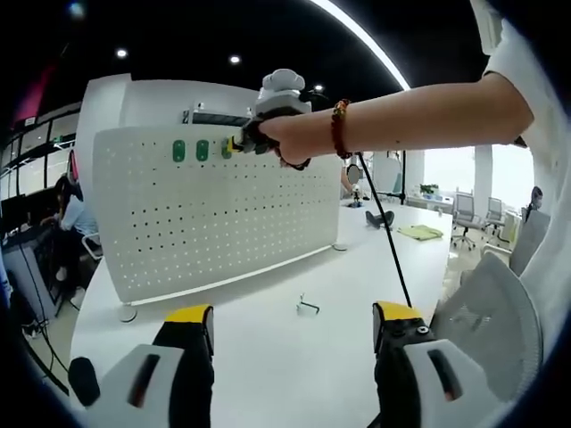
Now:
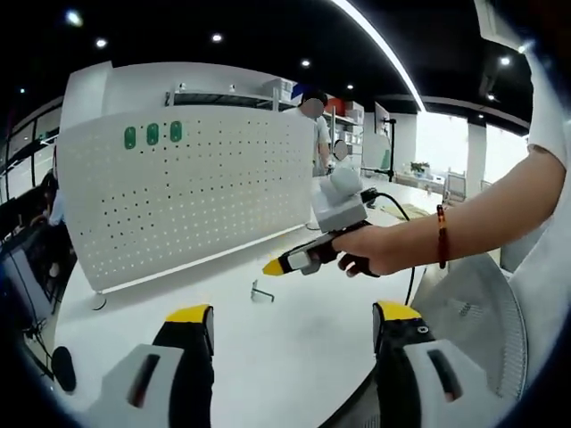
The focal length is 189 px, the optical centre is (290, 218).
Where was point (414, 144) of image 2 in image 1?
[423, 166]
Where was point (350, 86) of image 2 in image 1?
hidden
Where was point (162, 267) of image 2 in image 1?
[191, 285]
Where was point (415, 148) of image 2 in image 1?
[423, 169]
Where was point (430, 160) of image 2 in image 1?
[438, 181]
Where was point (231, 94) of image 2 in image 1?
[248, 116]
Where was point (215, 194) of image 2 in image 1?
[249, 215]
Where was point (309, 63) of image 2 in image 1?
[322, 88]
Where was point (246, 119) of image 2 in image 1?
hidden
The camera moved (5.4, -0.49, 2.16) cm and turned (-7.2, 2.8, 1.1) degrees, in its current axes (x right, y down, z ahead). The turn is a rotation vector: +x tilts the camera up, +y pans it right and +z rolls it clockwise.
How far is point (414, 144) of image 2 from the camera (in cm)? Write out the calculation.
Match in image 1: (423, 166)
Lens distortion: too large to triangulate
Estimated depth ≈ 449.2 cm
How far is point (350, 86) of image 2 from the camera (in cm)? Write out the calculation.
Match in image 1: hidden, so can't triangulate
Estimated depth ≈ 384.8 cm
